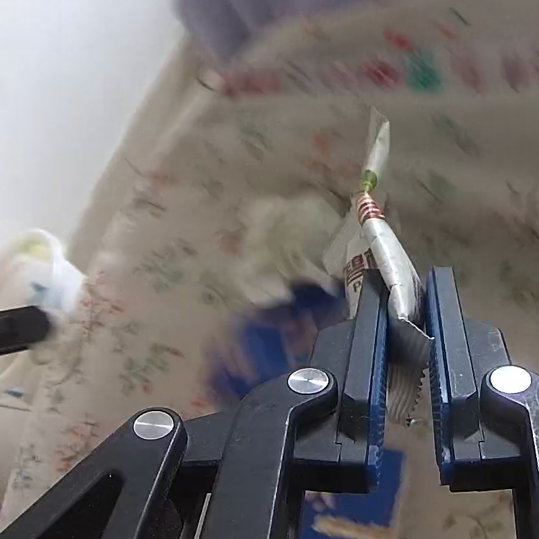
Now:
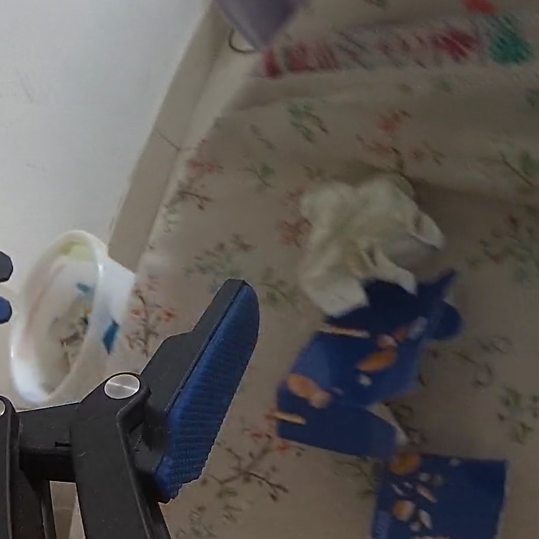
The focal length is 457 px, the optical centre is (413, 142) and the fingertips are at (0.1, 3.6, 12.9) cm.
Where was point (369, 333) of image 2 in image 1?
[293, 328]
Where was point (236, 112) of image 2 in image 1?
[194, 128]
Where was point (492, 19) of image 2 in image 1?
[410, 53]
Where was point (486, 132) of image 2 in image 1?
[402, 152]
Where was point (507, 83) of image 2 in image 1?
[419, 109]
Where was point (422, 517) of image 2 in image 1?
[324, 498]
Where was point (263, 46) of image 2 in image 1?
[221, 69]
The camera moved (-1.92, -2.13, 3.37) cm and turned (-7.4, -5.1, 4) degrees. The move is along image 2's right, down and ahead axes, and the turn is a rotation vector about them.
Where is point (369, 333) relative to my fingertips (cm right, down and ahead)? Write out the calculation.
In image 1: (293, 328)
Lens distortion: significant, but it mostly cancels in the depth
Corrected for the turn = (293, 328) rotated by (7.4, 5.1, -4) degrees = (350, 266)
Disparity in y = 266 - 333 = -67 px
Pixels from centre = 266 - 142 = 124 px
Depth = (focal length * move down - pixels from centre * move ahead) / disparity = (457 * (-2.13) - 124 * 3.37) / (-67) = (-973.41 - 417.88) / (-67) = -1391.29 / (-67) = 20.8 cm
Right of the camera ≈ -2.2 cm
Down from the camera ≈ 9.3 cm
Offset = (right, down, depth) - fingertips = (-2.2, 9.3, 20.8) - (0.1, 3.6, 12.9) = (-2.3, 5.7, 7.9) cm
Between the fingers? no
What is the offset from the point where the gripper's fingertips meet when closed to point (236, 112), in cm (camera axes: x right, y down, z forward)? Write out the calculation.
In image 1: (194, 128)
Lens distortion: too large to triangulate
Depth by eye ≈ 29.0 cm
Right of the camera ≈ -11.9 cm
Down from the camera ≈ -2.0 cm
Offset = (right, down, depth) - fingertips = (-11.9, -2.0, 29.0) - (0.1, 3.6, 12.9) = (-12.0, -5.6, 16.1) cm
Between the fingers? no
